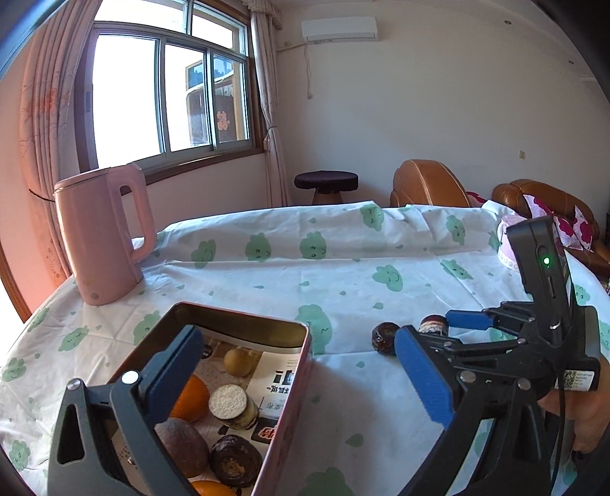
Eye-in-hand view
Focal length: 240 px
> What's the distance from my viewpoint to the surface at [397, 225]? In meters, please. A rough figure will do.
Maybe 0.38 m.
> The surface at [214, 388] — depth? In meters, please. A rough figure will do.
About 0.18 m from the camera.
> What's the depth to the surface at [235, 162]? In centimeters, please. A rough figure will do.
Its depth is about 177 cm.
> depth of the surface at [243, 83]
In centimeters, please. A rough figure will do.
Somewhere near 174 cm.
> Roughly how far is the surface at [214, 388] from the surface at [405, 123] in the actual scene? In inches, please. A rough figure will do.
101 in
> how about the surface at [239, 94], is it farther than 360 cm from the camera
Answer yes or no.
no
